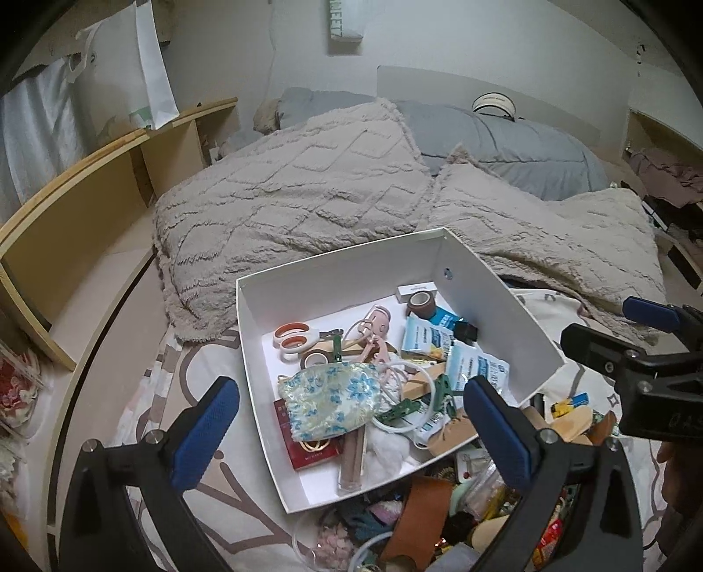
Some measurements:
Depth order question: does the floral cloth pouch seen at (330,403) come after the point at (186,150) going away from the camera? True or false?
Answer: False.
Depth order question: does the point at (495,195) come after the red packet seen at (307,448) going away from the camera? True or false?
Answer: True.
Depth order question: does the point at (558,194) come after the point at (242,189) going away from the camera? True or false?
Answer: True.
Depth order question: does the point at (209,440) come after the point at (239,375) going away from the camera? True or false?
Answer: False.
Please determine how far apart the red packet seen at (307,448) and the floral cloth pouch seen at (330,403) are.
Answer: 2.2 inches.
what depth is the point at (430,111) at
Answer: 24.8 inches.
